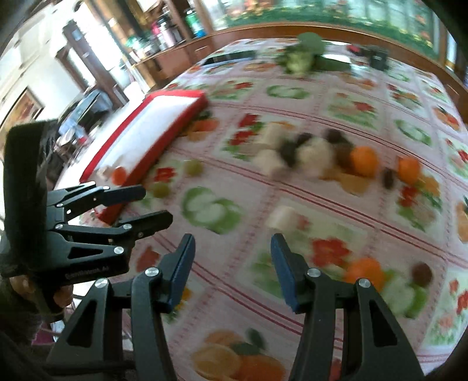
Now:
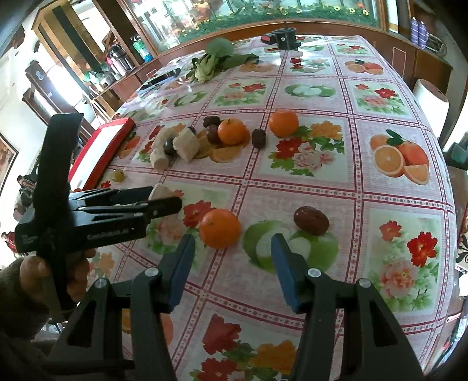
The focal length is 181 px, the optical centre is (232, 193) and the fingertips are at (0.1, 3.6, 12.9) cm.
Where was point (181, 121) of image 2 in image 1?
[285, 118]
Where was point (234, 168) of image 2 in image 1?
[366, 205]
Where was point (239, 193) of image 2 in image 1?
[374, 237]
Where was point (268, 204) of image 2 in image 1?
[394, 252]
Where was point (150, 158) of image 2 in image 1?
[256, 159]
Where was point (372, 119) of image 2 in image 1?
[457, 183]
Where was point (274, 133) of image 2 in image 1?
[401, 177]
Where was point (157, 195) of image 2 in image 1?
[284, 220]
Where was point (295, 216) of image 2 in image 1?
[411, 269]
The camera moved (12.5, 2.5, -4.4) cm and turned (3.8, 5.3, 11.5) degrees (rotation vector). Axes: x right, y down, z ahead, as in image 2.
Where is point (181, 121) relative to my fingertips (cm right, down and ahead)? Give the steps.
Same point in image 1: (285, 118)
Lens distortion: too large to triangulate
Estimated depth ≈ 29.8 cm
Right of the camera ≈ -9.1 cm
Down from the camera ≈ -13.0 cm
From the fingertips = (right, down, depth) − fingertips = (-9.1, -13.0, 29.8) − (0.1, 3.6, 12.9) = (-9.2, -16.6, 16.9) cm
Would the fingertips close on that exact spot? no
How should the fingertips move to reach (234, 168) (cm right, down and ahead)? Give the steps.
Same point in image 1: (366, 205)
Lens distortion: too large to triangulate
Estimated depth ≈ 20.6 cm
Right of the camera = (x − centre x) × depth ÷ focal length = (234 − 232) × 20.6 ÷ 181 = 0.2 cm
Down from the camera = (y − centre y) × depth ÷ focal length = (168 − 193) × 20.6 ÷ 181 = -2.8 cm
From the fingertips = (right, down, depth) − fingertips = (0.2, -2.8, 20.6) − (0.1, 3.6, 12.9) = (0.1, -6.4, 7.7) cm
Would the fingertips close on that exact spot? no
